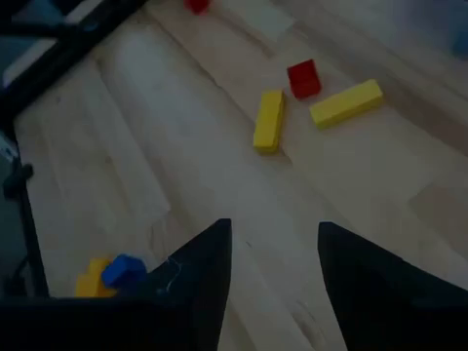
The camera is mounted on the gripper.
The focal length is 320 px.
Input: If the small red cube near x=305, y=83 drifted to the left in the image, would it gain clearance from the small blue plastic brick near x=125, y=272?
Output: no
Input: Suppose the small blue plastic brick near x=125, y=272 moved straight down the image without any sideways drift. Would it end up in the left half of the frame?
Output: yes
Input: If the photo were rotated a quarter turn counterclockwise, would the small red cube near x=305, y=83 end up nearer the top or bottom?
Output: top
